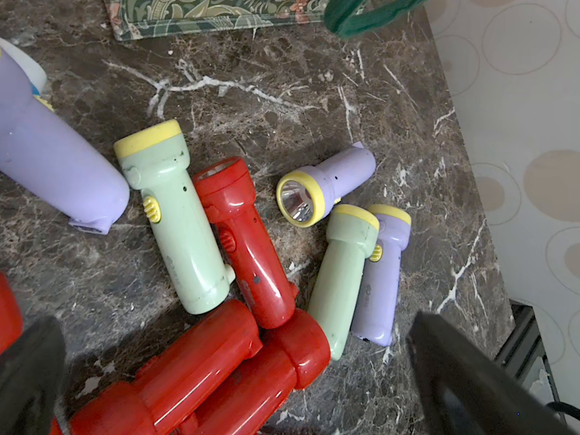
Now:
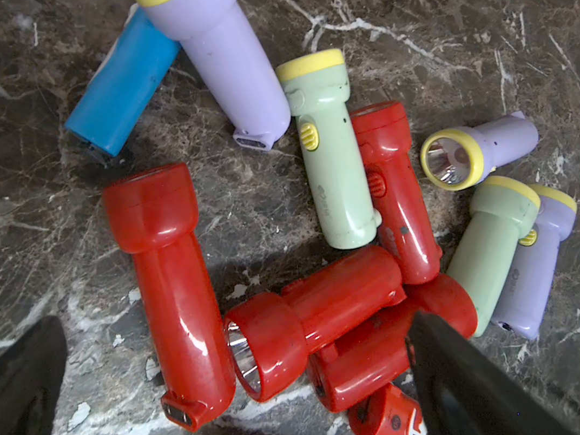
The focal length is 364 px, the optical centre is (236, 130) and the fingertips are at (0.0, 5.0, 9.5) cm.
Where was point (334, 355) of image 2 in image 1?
[194, 426]
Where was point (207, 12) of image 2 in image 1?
out of view
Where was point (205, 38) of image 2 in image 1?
out of view
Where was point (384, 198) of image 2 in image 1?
[236, 253]
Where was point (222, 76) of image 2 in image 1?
[30, 177]
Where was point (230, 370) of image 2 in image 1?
out of view
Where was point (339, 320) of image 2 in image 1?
[194, 390]
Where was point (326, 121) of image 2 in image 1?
[166, 192]
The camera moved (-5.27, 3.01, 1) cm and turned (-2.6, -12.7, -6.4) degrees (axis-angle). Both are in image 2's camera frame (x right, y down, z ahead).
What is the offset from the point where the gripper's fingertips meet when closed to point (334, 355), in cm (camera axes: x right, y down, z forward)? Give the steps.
In image 1: (194, 426)
Lens distortion: small
Corrected for the turn = (194, 426) rotated by (2.6, 12.7, 6.4) degrees = (244, 395)
Shift in x = 244 - 334 = -90 px
Pixels from centre = 244 - 236 = 8 px
Depth = (focal length × move right - pixels from centre × move ahead) / shift = (364 × (-5.27) - 8 × 1) / (-90) = (-1918.28 - 8) / (-90) = -1926.28 / (-90) = 21.4 cm
Right of the camera ≈ 5.8 cm
Down from the camera ≈ 12.4 cm
Offset = (right, down, depth) - fingertips = (5.8, 12.4, 21.4) - (0.0, 5.0, 9.5) = (5.8, 7.4, 11.9) cm
Between the fingers? no
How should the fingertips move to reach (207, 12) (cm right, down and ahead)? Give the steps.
In image 1: out of view, so can't triangulate
Depth ≈ 15.8 cm
Right of the camera ≈ -1.3 cm
Down from the camera ≈ -4.8 cm
Offset = (right, down, depth) - fingertips = (-1.3, -4.8, 15.8) - (0.0, 5.0, 9.5) = (-1.3, -9.8, 6.3) cm
Between the fingers? no
